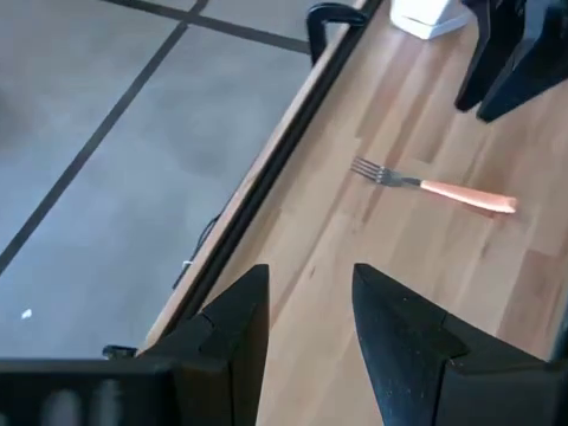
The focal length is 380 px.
Q: depth check: pixel (x=96, y=113) vs pixel (x=191, y=354), which is farther
A: Pixel (x=96, y=113), by depth.
Q: Where along the depth axis is pixel (x=357, y=57), counting from the camera in mm?
A: 608 mm.
Q: In this photo, does the fork at (x=432, y=187) lie less than 300 mm from the point the shot was taken from? Return a boolean.
A: false
Q: Find the depth of pixel (x=30, y=58). In mm, please.
A: Pixel (x=30, y=58) sits about 2237 mm away.
Q: Distance from pixel (x=495, y=179) to the fork at (x=432, y=187) in mm?
A: Just about 78 mm.
Q: Given pixel (x=31, y=277) and pixel (x=447, y=156), return the one closer to the camera.
A: Going with pixel (x=447, y=156).
Q: how far away is pixel (x=495, y=179) from the camera in this shot
In mm, please.
A: Around 485 mm.
